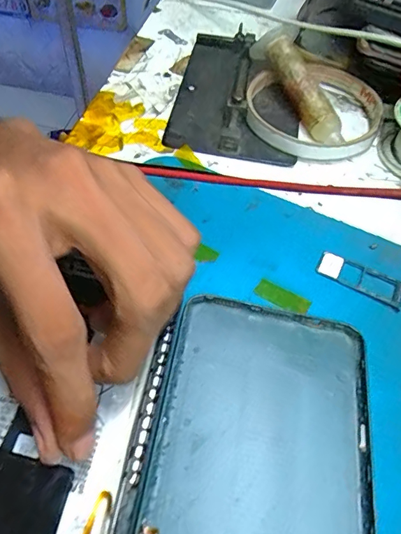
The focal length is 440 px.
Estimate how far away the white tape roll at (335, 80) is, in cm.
27.8
